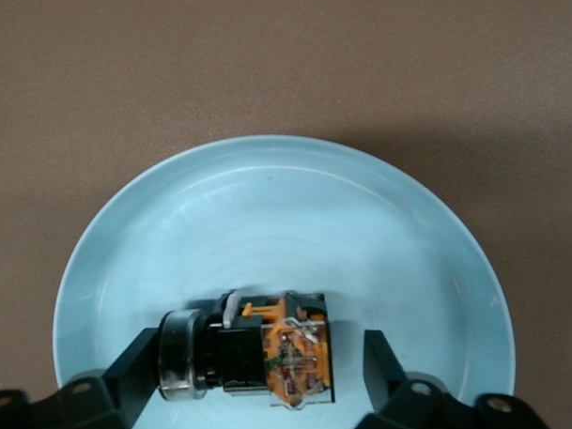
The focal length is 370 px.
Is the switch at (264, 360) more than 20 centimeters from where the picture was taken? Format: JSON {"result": false}
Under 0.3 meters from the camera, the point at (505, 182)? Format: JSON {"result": true}
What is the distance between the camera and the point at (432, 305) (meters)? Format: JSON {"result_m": 0.149}
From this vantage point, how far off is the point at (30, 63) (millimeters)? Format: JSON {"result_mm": 154}
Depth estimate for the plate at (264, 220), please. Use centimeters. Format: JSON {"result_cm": 15.1}
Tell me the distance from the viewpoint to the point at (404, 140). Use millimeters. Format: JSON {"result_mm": 147}
